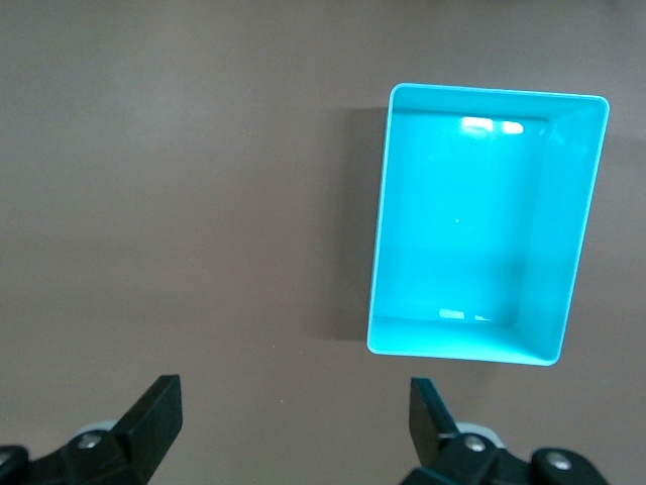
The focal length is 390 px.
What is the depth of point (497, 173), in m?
0.538
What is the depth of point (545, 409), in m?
0.603
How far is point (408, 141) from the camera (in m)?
0.534
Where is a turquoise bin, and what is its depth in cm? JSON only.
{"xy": [490, 169], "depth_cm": 53.7}
